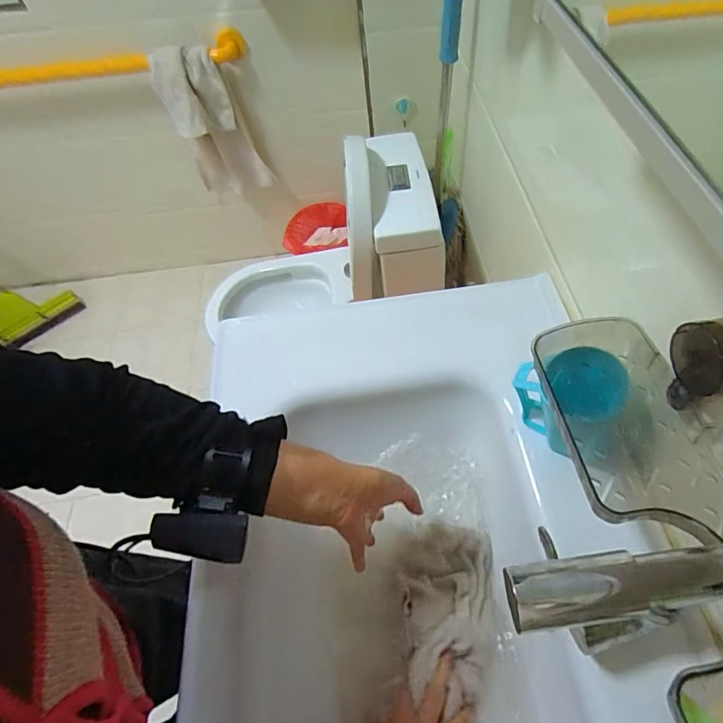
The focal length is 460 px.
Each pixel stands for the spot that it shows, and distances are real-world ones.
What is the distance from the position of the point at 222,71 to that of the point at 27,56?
50.5 cm

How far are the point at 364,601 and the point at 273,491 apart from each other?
0.779ft

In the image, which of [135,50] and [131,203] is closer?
[135,50]

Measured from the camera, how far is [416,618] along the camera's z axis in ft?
1.794

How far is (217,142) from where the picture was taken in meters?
1.357

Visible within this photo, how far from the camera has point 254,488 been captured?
395 mm

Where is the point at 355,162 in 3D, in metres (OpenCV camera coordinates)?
(-0.010, -0.465, 1.034)

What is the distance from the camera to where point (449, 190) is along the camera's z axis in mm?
1204

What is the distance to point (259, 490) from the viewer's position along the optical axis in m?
0.397

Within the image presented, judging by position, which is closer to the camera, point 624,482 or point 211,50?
point 624,482

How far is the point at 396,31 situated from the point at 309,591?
120.6cm

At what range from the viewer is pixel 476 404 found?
1.935 ft

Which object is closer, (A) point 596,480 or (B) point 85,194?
(A) point 596,480

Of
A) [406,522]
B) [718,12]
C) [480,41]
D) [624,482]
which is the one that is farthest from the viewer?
[718,12]

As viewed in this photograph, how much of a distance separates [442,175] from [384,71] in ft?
1.037

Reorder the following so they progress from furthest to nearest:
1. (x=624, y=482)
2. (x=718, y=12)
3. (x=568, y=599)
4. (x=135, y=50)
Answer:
(x=718, y=12), (x=135, y=50), (x=624, y=482), (x=568, y=599)

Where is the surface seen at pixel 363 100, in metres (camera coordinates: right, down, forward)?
(0.008, -0.819, 1.370)

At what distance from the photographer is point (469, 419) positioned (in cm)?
59.8

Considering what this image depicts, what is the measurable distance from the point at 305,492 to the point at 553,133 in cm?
92.7

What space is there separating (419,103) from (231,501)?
117.6 cm

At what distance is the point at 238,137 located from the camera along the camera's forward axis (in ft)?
4.434

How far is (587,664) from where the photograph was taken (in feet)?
1.585

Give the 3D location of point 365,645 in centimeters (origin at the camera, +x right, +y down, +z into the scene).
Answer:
(0.8, 30.8, 53.2)
